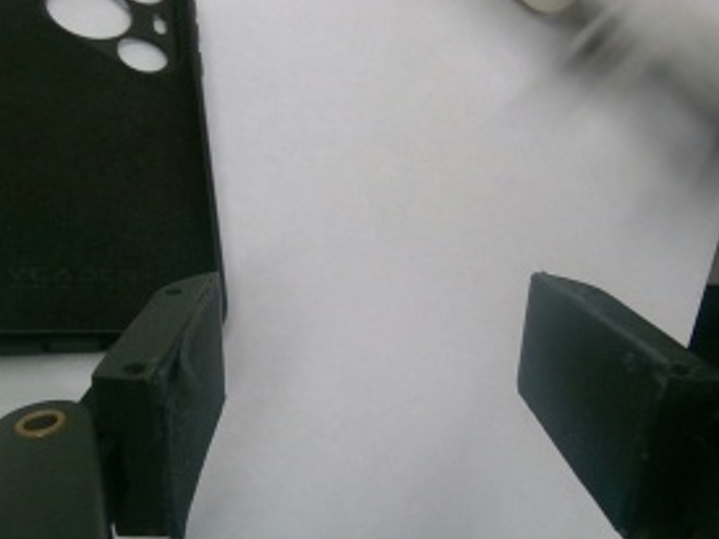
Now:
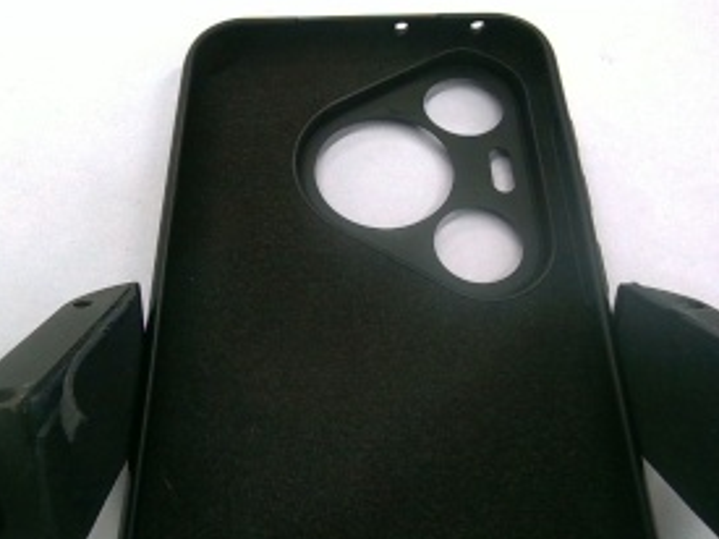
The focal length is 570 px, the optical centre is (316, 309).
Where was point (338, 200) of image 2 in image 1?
[62, 20]
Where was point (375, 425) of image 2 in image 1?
[78, 118]
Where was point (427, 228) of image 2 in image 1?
[113, 42]
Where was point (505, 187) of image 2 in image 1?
[161, 31]
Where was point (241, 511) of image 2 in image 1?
out of view
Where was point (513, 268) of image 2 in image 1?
[161, 67]
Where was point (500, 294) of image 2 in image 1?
[151, 73]
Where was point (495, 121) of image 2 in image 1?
out of view
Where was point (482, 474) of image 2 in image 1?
[134, 145]
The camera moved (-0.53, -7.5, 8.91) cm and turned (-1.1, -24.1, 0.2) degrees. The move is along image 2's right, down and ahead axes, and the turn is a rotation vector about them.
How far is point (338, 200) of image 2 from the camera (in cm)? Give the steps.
In image 1: (62, 20)
Lens distortion: small
Without the rotation = (62, 20) rotated by (1.1, 24.1, -0.2) degrees = (315, 33)
Shift in y = 33 - 200 = -167 px
Pixels from centre = 33 - 309 = -276 px
Depth = (focal length × move down - pixels from centre × move ahead) / shift = (570 × (-7.5) - (-276) × 8.91) / (-167) = (-4275 - (-2459.16)) / (-167) = -1815.84 / (-167) = 10.9 cm
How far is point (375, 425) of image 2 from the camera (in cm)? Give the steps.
In image 1: (78, 118)
Lens distortion: small
Without the rotation = (78, 118) rotated by (1.1, 24.1, -0.2) degrees = (329, 121)
Shift in y = 121 - 425 = -304 px
Pixels from centre = 121 - 309 = -188 px
Depth = (focal length × move down - pixels from centre × move ahead) / shift = (570 × (-7.5) - (-188) × 8.91) / (-304) = (-4275 - (-1675.08)) / (-304) = -2599.92 / (-304) = 8.6 cm
